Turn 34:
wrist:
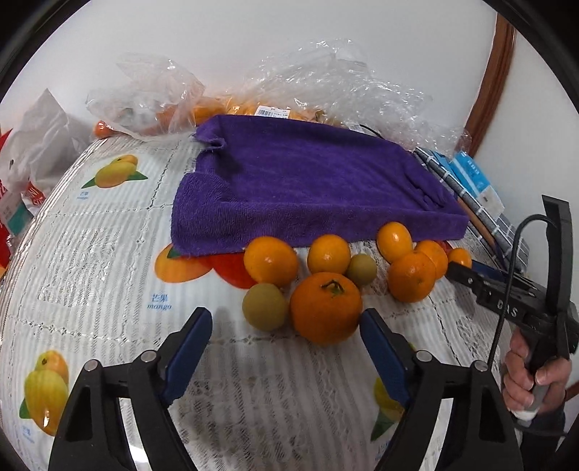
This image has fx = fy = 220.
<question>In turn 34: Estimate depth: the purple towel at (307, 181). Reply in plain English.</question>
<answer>It's 0.237m away.</answer>
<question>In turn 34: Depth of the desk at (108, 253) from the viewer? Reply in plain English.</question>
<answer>Close to 0.134m.</answer>
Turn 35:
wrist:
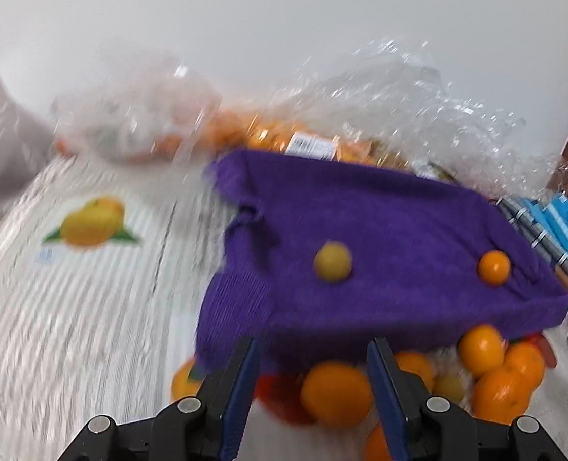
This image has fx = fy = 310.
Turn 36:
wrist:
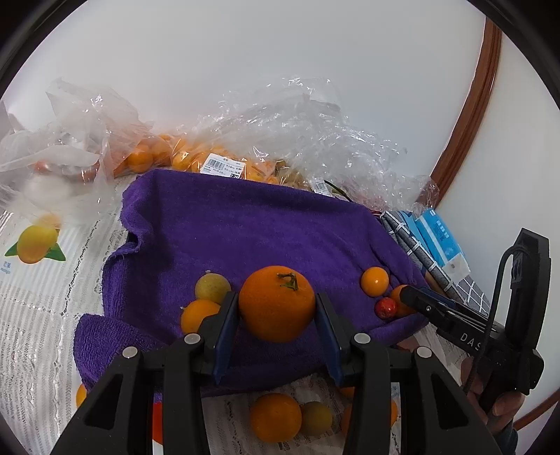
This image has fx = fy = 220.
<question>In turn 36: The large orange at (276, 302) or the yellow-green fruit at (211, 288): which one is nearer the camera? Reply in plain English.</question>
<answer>The large orange is closer to the camera.</answer>
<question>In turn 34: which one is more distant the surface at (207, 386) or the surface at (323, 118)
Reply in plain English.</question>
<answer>It would be the surface at (323, 118).</answer>
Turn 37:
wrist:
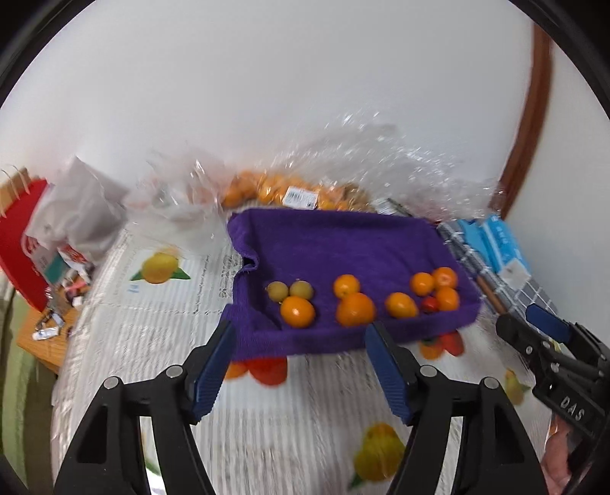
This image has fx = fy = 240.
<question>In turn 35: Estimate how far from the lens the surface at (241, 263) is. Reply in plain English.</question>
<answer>0.170m from the camera.</answer>
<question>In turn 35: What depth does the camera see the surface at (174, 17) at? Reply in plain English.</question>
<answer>Somewhere near 0.341m.</answer>
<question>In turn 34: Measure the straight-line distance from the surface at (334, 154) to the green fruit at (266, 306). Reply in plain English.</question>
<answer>approx 0.272m</answer>
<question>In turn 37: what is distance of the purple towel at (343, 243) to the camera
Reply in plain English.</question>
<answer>Somewhere near 0.365m.</answer>
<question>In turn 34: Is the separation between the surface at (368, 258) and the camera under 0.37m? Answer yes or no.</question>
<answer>Yes</answer>
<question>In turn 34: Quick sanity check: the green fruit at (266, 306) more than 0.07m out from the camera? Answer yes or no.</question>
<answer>Yes</answer>
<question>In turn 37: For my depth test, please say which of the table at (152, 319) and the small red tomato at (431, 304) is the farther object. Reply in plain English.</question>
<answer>The small red tomato is farther.</answer>
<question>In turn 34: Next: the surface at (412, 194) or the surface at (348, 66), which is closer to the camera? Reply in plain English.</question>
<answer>I'd say the surface at (412, 194).</answer>
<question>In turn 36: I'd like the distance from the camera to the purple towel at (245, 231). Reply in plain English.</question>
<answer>0.230m or so.</answer>
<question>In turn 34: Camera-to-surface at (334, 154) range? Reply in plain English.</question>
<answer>I'd say 0.308m.</answer>
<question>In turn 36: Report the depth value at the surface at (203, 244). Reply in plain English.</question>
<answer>It's 0.195m away.</answer>
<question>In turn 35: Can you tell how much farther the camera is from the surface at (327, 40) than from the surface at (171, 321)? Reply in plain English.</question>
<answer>0.215m, approximately.</answer>
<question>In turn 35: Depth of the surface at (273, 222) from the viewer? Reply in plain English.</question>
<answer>0.264m or so.</answer>
